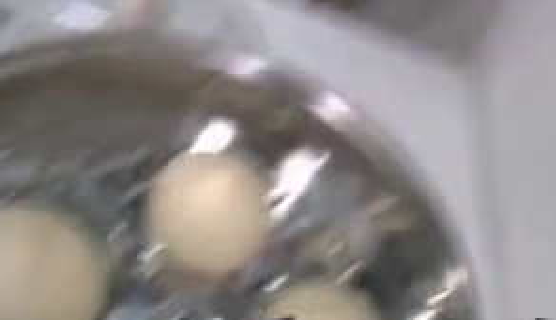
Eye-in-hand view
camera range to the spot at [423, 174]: 70.9cm.
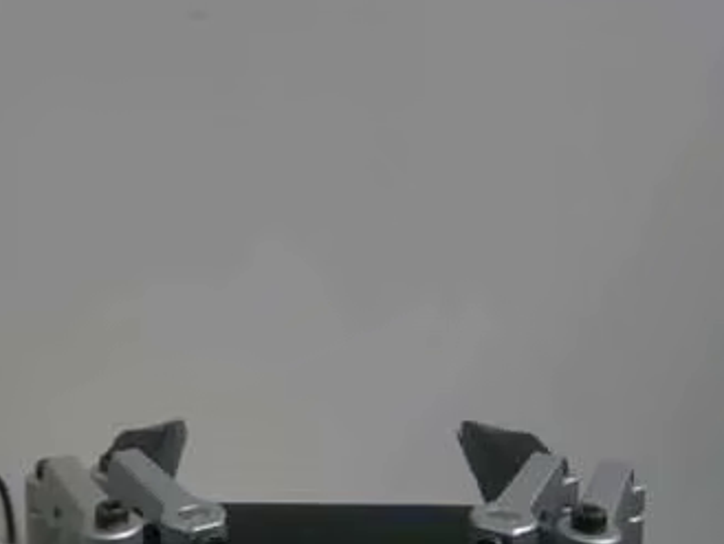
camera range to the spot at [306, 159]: 55.5cm.
